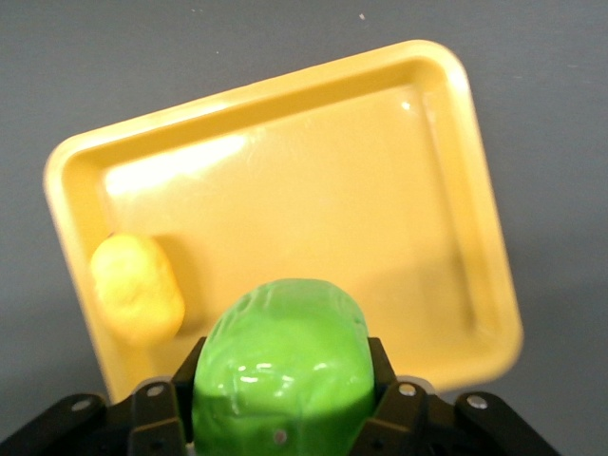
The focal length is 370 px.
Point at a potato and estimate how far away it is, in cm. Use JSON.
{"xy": [139, 287], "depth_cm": 26.8}
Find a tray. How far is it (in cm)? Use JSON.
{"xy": [457, 199], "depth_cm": 28.6}
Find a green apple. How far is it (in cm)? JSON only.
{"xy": [283, 370], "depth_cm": 10.1}
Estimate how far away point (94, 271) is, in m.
0.267
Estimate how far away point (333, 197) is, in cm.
30.0
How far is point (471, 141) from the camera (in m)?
0.271
